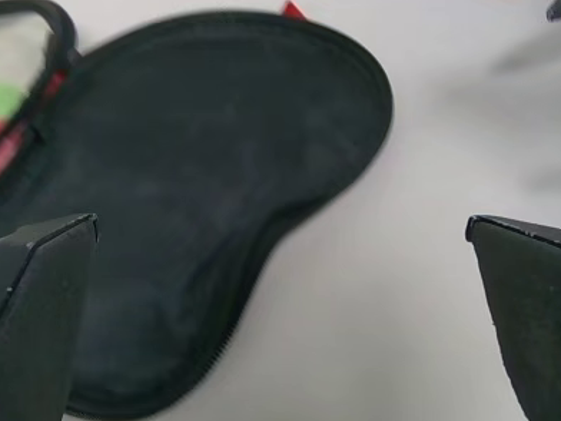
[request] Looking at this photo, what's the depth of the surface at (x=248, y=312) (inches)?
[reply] 8.4 in.
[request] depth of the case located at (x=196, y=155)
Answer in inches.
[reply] 10.7 in.
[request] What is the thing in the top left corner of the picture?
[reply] It is a blurry, partly visible item with a thick black rim and some green and pink or red colours inside.
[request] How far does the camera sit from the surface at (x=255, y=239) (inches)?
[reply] 9.1 in.
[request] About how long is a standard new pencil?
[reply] About 19 centimetres
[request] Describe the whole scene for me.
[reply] A dark, curved case with a zipper along its edge lies on a pale surface, with a colourful black-rimmed item partly visible at the top left and a bit of red showing behind the case. Two dark gripper fingers come in from the left and right sides. The picture is somewhat blurry, and there are soft shadows at the upper right.
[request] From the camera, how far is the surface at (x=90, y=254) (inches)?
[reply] 3.9 in.
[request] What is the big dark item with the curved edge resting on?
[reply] It is resting on a plain, light-coloured surface.
